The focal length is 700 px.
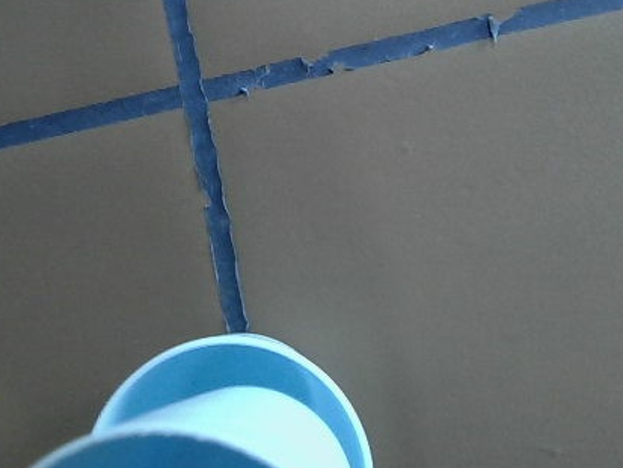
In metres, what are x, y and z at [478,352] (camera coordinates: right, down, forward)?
(0.064, 0.045, 0.274)

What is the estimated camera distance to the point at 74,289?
282 mm

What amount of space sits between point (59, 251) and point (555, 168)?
202mm

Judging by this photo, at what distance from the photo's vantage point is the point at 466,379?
0.273m

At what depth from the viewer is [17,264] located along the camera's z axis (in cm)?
28.3

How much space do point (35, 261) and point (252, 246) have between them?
89 millimetres

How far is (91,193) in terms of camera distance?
0.284 meters

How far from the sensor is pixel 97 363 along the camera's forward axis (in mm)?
280

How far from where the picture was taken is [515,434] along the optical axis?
271mm

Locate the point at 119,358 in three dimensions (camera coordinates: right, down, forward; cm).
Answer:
(-7.6, 4.9, 28.0)

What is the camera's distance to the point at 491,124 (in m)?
0.278

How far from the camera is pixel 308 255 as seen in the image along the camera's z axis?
0.279 metres

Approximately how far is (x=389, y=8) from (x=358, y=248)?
0.100 meters

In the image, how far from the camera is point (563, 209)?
10.84 inches

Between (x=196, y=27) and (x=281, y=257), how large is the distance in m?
0.102

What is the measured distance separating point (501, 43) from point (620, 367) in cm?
13.4

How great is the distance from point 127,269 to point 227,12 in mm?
114

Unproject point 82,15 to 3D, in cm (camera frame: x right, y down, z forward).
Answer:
(-9.7, -9.2, 28.8)
